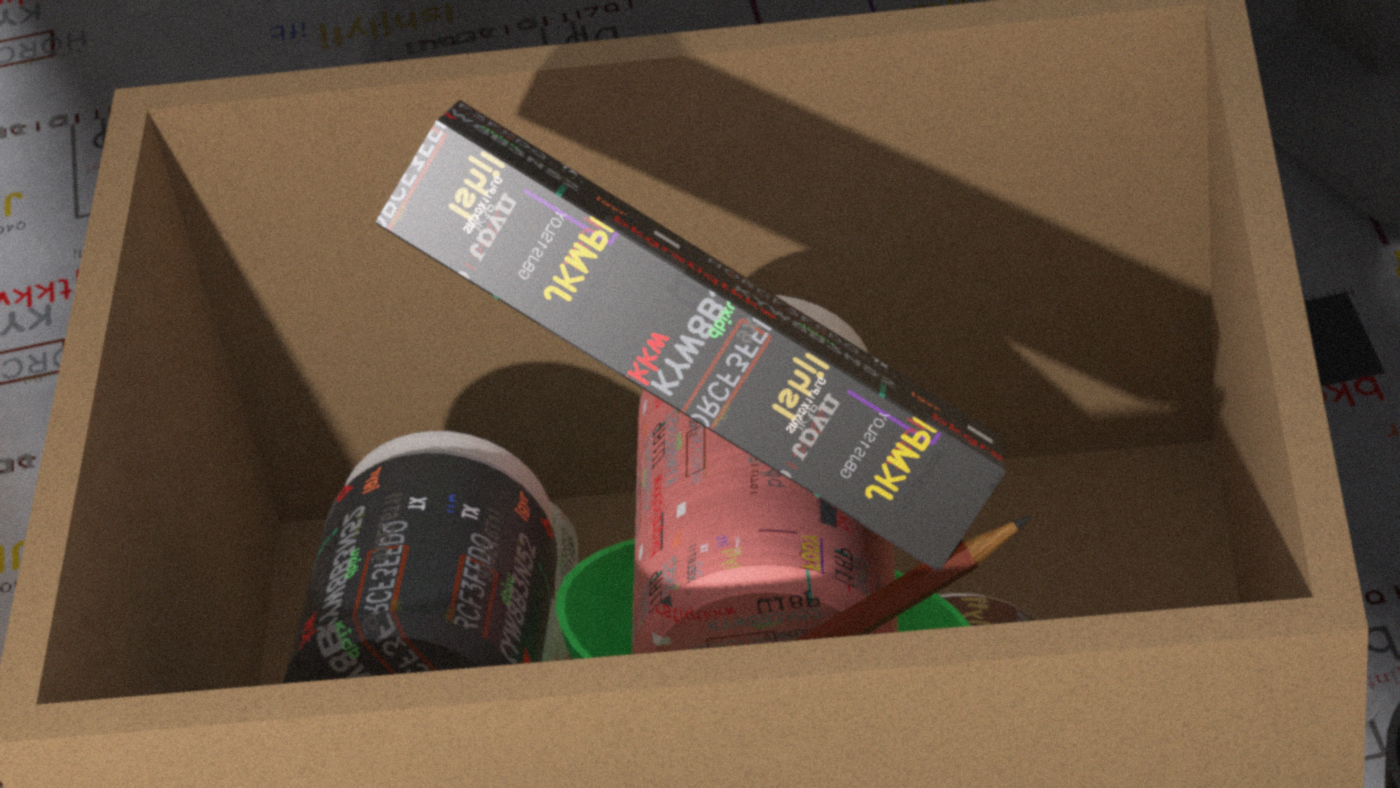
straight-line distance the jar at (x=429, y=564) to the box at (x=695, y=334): 5 inches
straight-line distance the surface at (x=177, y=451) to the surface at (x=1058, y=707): 14 inches
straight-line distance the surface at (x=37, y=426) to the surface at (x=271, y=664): 7 inches
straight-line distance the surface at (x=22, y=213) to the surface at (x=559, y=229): 21 inches
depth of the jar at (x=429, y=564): 41 inches
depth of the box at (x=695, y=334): 39 inches
